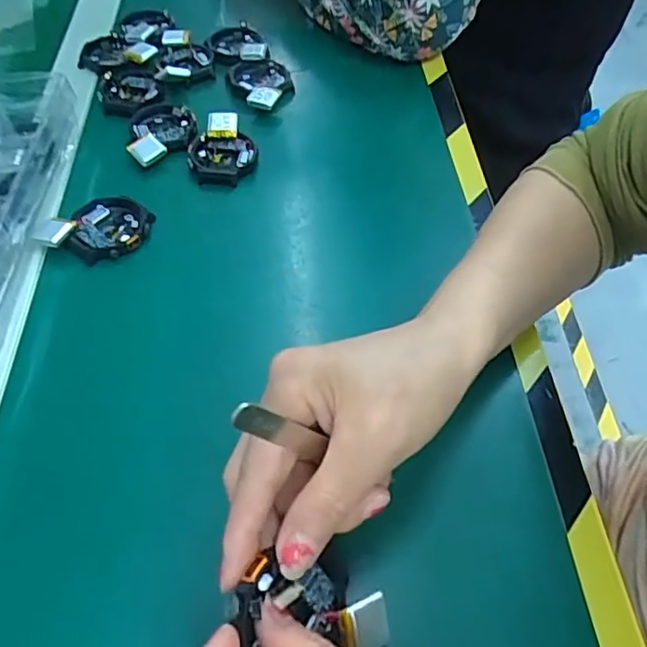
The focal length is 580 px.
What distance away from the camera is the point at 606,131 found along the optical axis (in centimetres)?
32.9

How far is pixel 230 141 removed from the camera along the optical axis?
430 millimetres

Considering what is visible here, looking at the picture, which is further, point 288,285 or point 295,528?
point 288,285

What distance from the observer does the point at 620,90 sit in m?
1.961

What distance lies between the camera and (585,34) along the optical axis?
608 millimetres

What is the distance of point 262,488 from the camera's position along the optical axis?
20.7cm

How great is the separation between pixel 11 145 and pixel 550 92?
1.780 feet

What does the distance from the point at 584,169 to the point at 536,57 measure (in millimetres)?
326

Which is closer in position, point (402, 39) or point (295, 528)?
point (295, 528)

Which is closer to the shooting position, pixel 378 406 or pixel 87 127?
pixel 378 406

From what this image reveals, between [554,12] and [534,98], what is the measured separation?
95mm

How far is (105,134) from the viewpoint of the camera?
45.2cm

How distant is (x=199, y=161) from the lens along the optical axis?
41.6 cm

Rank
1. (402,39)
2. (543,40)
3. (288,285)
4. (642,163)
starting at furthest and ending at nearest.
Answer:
(543,40) > (402,39) > (288,285) > (642,163)

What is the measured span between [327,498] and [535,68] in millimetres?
569

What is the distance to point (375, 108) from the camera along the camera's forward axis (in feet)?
1.539

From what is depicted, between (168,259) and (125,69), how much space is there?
0.204 meters

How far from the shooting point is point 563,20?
0.576 metres

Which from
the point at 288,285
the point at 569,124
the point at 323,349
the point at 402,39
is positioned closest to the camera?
the point at 323,349

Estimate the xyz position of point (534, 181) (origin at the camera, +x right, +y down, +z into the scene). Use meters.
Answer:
(0.122, -0.082, 0.335)

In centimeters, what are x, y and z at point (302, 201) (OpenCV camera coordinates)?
(-1.5, -8.6, 40.8)

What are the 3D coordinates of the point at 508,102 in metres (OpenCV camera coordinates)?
(0.201, -0.240, 0.628)

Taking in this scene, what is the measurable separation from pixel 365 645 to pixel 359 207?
0.281 metres
